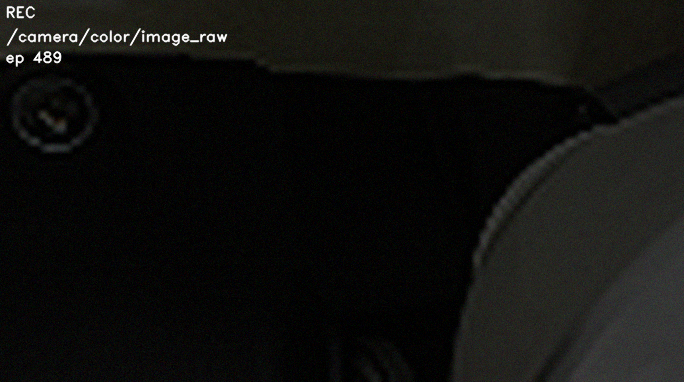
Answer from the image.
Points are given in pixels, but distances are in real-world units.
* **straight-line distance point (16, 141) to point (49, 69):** 5.8 centimeters.
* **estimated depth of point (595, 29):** 108.4 centimeters.
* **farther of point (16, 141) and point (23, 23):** Point (23, 23).
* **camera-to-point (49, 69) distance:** 44.4 centimeters.
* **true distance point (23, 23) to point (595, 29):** 92.5 centimeters.
